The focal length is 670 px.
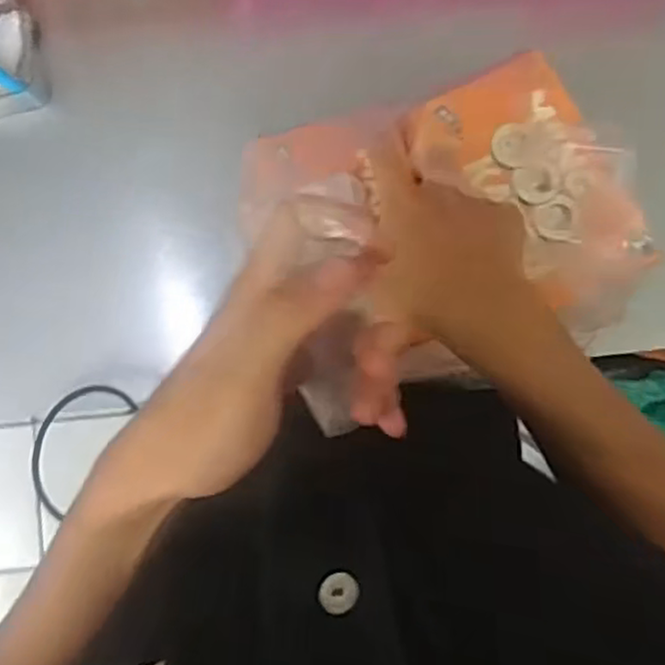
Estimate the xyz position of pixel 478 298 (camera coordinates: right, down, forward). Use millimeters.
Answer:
(75, -23, 394)

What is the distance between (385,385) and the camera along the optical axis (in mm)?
288

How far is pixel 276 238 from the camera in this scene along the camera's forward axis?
0.898 ft

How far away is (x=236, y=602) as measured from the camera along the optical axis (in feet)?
0.854

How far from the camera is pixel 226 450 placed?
25.6 cm

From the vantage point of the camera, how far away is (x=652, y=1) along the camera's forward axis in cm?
87.5

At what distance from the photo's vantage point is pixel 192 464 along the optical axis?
260 millimetres

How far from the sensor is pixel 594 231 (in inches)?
19.87

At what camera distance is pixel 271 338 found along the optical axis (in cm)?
24.9

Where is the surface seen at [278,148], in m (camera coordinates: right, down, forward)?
(-0.044, -0.140, 0.488)

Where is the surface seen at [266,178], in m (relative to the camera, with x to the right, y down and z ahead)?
(-0.054, -0.120, 0.497)

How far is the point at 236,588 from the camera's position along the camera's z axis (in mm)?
266

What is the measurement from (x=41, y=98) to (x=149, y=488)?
1.572 ft

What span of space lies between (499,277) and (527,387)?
61 mm
